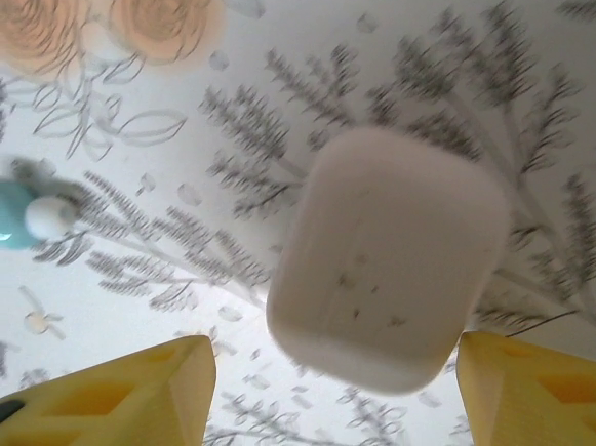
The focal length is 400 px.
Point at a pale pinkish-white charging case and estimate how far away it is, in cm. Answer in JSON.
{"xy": [390, 255], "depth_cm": 8.2}
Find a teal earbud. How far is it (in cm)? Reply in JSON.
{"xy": [26, 215], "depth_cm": 11.3}
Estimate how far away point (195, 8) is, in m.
0.098
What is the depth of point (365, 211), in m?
0.081
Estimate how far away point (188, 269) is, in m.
0.117
